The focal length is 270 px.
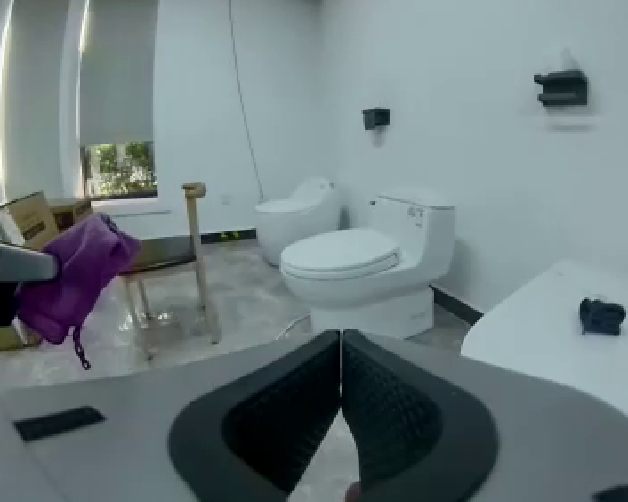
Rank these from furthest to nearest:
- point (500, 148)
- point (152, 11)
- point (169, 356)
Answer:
point (152, 11) → point (169, 356) → point (500, 148)

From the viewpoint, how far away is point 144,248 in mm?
1132

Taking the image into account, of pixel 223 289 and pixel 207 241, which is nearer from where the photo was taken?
pixel 223 289

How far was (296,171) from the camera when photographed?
249.0cm

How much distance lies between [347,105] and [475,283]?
1567 millimetres

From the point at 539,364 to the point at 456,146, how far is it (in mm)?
1039

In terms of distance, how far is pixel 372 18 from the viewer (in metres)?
1.36

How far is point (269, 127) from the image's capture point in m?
2.29

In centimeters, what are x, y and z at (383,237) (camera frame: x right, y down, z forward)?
(29.2, -5.3, 110.7)

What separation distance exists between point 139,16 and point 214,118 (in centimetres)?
122.9

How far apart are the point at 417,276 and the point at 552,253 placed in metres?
0.53

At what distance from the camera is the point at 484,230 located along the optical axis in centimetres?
104.4

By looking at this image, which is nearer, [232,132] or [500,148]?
[500,148]

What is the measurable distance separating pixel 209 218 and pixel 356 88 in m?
1.71

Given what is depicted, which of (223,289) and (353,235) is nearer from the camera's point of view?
(353,235)

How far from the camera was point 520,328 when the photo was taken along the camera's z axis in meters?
0.45

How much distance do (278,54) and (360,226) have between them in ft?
5.80

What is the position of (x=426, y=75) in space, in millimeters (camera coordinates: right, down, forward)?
(572, -900, 1126)

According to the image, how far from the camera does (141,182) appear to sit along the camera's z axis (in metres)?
2.20

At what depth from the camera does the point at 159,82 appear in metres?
1.90

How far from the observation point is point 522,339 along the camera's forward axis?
424mm

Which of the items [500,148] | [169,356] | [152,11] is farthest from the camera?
[152,11]

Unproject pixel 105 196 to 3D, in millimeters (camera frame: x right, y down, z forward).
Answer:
(-1943, -433, 2169)
